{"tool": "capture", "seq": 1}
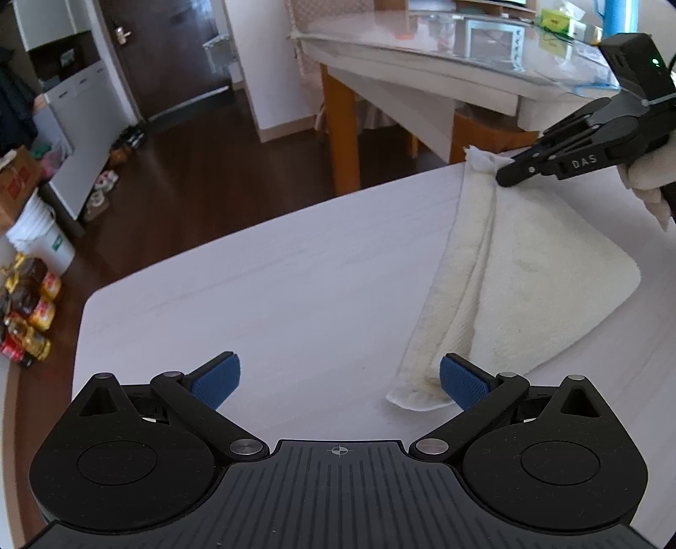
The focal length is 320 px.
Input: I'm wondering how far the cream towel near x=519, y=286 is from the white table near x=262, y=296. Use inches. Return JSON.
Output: {"result_in": 7}
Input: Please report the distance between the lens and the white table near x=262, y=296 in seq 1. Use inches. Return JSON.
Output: {"result_in": 9}
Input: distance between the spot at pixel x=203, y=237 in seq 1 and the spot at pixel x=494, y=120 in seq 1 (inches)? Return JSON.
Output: {"result_in": 48}
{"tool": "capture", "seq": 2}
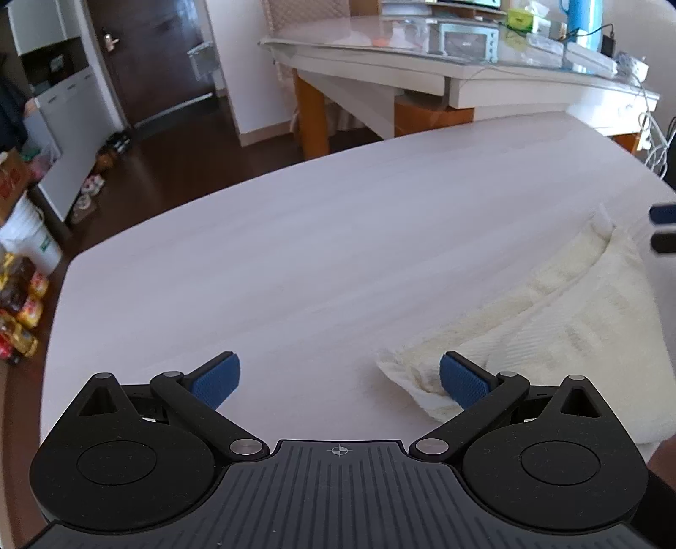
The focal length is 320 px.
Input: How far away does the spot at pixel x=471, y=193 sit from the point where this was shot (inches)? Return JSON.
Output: {"result_in": 10}
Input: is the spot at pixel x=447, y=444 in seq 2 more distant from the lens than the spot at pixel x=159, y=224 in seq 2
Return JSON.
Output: {"result": false}
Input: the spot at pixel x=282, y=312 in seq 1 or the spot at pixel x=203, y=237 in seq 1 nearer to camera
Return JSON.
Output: {"result": "spot at pixel x=282, y=312 in seq 1"}
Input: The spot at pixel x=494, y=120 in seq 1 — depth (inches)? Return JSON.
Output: {"result_in": 12}
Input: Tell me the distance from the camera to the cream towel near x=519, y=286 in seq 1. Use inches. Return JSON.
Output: {"result_in": 8}
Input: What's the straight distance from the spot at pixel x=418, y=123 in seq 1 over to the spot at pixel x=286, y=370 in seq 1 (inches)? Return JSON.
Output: {"result_in": 16}
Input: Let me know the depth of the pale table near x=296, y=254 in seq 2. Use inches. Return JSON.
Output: {"result_in": 9}
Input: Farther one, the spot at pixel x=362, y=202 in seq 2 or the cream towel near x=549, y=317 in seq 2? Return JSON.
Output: {"result": "spot at pixel x=362, y=202 in seq 2"}
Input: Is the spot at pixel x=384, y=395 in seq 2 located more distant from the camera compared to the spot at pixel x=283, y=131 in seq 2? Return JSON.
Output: {"result": false}
